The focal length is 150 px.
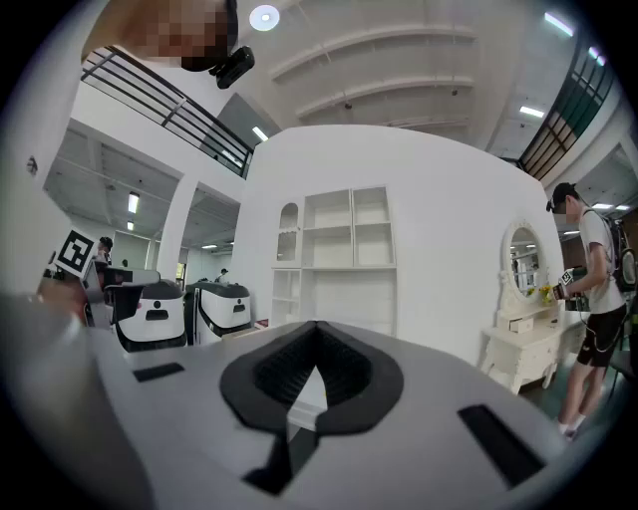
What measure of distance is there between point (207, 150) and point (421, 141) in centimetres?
306.7

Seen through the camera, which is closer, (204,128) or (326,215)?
(326,215)

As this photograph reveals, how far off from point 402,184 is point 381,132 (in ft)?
2.635

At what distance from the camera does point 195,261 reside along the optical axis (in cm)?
569.1

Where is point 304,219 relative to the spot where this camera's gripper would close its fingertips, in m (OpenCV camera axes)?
(-0.110, -0.308, 1.134)

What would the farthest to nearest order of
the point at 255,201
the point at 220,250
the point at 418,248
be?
1. the point at 220,250
2. the point at 255,201
3. the point at 418,248

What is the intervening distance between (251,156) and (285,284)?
2.622m

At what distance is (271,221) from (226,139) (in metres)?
2.048

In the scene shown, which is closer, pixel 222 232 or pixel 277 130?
pixel 277 130

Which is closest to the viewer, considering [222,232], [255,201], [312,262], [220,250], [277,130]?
[312,262]

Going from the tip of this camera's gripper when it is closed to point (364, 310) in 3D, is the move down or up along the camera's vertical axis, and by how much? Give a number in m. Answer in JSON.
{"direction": "down", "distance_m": 0.451}

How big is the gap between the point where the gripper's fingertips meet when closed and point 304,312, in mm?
1138

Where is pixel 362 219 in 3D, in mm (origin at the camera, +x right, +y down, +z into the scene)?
(399, -275, 1315)

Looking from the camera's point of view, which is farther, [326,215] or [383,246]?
[326,215]

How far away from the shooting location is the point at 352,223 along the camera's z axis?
1081mm

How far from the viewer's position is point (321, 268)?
3.621 feet

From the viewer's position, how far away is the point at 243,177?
243.1 cm

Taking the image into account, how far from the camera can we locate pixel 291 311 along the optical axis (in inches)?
56.53

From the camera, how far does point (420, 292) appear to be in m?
1.003

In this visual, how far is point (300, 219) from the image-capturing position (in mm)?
1234

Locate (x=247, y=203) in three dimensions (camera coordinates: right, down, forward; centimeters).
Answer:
(-109.0, -71.3, 213.2)

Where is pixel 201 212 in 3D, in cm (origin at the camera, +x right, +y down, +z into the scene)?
(-267.1, -85.4, 287.7)

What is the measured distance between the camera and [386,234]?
3.923 feet

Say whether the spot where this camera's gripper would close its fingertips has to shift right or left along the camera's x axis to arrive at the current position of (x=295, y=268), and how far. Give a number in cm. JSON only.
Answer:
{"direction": "left", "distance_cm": 17.3}

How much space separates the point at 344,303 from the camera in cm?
124.8

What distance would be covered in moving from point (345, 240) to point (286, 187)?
1.070 meters

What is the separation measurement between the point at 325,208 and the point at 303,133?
1.499m
